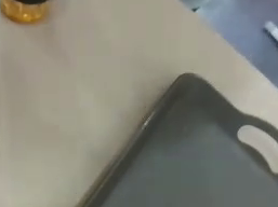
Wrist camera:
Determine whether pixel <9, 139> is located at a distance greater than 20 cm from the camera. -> yes
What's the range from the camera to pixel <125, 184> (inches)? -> It's 15.5 in away.
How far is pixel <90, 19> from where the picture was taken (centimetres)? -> Roughly 45.0 cm from the viewpoint.
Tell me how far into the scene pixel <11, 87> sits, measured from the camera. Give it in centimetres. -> Estimated at 38.4 cm.
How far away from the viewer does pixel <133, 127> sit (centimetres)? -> I'd estimate 42.4 cm.
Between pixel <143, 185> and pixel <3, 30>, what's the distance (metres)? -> Roughly 0.223 m.
